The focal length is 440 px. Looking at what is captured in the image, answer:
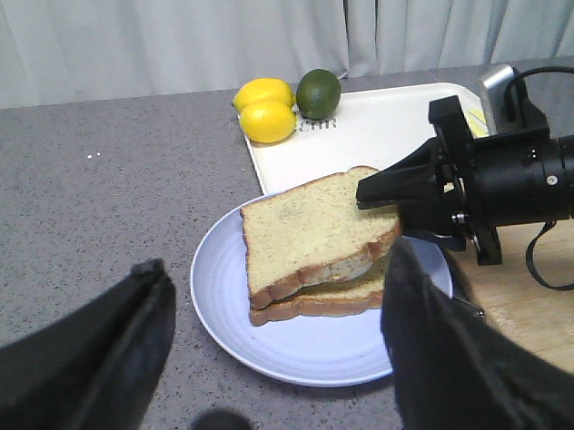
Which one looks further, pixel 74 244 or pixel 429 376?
pixel 74 244

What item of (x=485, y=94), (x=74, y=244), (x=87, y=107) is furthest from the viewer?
(x=87, y=107)

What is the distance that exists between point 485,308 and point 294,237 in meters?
0.166

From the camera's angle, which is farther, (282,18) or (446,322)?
(282,18)

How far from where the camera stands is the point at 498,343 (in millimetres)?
78

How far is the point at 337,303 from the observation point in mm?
370

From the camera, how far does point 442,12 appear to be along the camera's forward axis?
2.493ft

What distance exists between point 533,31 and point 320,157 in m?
0.541

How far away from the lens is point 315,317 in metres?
0.382

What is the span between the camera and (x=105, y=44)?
670mm

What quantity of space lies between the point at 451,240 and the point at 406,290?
0.851 feet

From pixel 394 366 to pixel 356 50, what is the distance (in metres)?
0.739

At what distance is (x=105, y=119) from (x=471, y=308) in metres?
0.570

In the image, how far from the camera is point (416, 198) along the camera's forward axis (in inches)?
12.85

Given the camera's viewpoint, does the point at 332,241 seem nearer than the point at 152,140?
Yes

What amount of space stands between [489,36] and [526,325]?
64.7 cm

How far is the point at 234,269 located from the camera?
41.8 cm

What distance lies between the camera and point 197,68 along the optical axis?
72.8 cm

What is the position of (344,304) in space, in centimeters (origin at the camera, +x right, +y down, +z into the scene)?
(4.8, 7.4, 37.2)

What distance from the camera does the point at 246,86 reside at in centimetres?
62.7

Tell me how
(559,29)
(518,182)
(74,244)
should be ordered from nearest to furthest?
1. (518,182)
2. (74,244)
3. (559,29)

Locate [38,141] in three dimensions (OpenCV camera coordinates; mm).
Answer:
(-348, -104, 626)

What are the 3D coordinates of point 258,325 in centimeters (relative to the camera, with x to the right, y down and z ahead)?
(-2.4, 9.1, 37.3)
